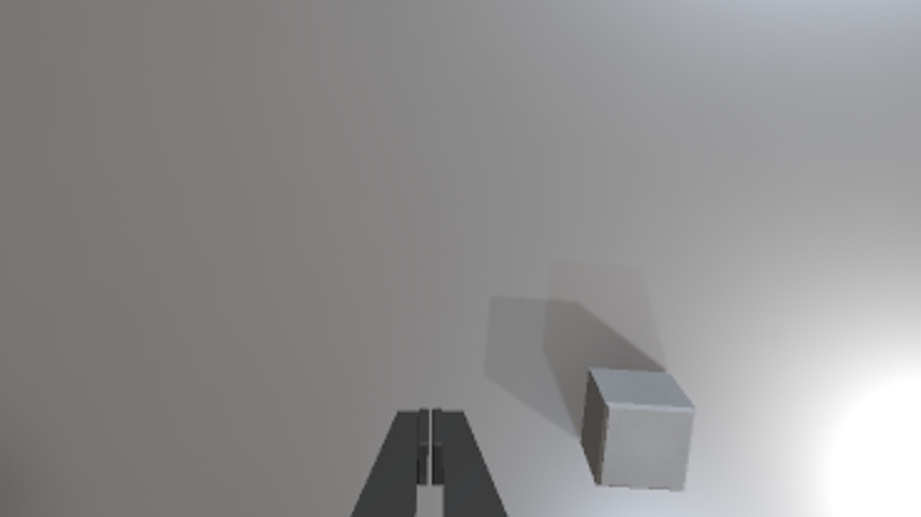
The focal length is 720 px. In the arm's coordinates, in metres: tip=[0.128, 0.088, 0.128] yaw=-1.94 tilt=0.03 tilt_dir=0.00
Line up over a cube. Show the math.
Cube: pixel (637, 430)
Where the gripper would land: (435, 285)
Offset right in the image ≈ 0.072 m
Offset up in the image ≈ -0.043 m
Image right, in the arm's axes = (cos(yaw), sin(yaw)) = (cos(-1.94), sin(-1.94)) = (-0.361, -0.933)
Image up, in the arm's axes = (-sin(yaw), cos(yaw)) = (0.933, -0.361)
Move = offset right * image right + offset up * image up = 0.072 * (-0.361, -0.933) + (-0.043) * (0.933, -0.361) = (-0.066, -0.052) m
Target = tip + move = (0.128, 0.088) + (-0.066, -0.052) = (0.062, 0.036) m
Length of the move = sqrt((-0.066)^2 + (-0.052)^2) = 0.084 m
Lined up already (within 0.02 m)? 0.084 >= 0.02, so no
